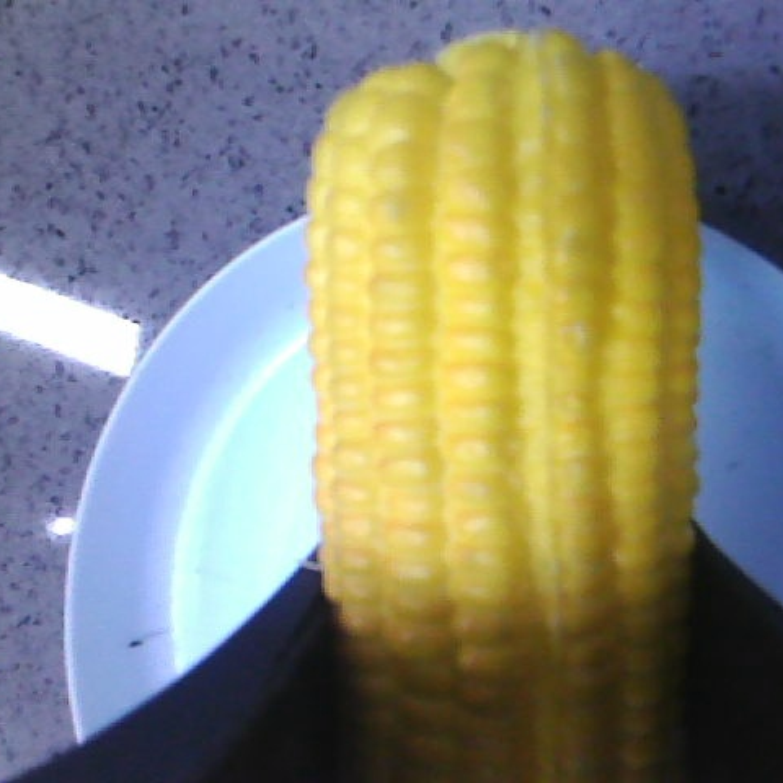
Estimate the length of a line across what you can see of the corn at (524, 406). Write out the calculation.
True size ~ 4.7 cm
Endpoints: (318, 406), (692, 406)
Size in pixels = 692 - 318 = 374 px
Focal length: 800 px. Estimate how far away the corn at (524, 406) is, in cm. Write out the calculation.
Depth = focal length * true size / size in pixels = 800 * 4.7 / 374 = 10.1 cm
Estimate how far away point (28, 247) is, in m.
0.213
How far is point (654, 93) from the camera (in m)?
0.101
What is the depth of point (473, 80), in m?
0.097
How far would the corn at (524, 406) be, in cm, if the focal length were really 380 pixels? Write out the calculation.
Depth = focal length * true size / size in pixels = 380 * 4.7 / 374 = 4.8 cm
